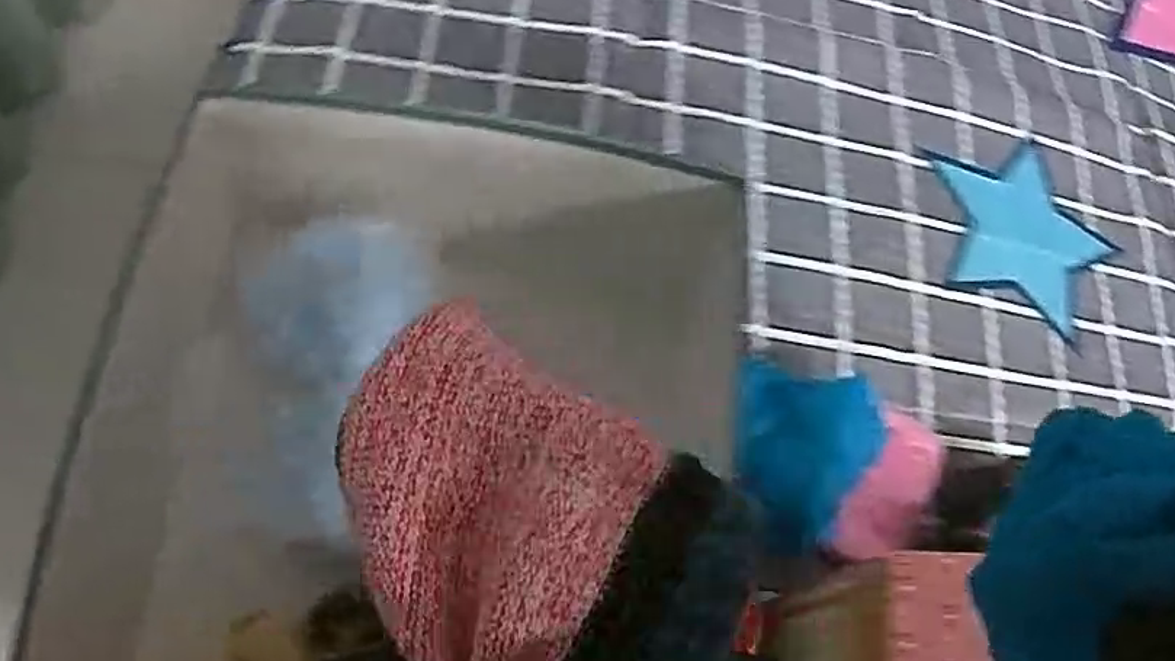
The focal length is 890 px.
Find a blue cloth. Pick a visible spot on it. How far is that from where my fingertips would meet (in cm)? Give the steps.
Where the fingertips would meet: at (547, 593), depth ~ 13.1 cm
Blue cloth: at (806, 436), depth ~ 32.5 cm
Ahead = object depth - fingertip depth = 32.5 - 13.1 = 19.4 cm
Right of the fingertips ~ 9.7 cm
Down from the fingertips ~ -0.6 cm
Distance = sqrt(ahead**2 + right**2 + down**2) = sqrt(19.4**2 + 9.7**2 + (-0.6)**2) = 21.7 cm
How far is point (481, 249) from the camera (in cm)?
38.2
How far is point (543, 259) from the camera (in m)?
0.384
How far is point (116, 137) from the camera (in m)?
1.023
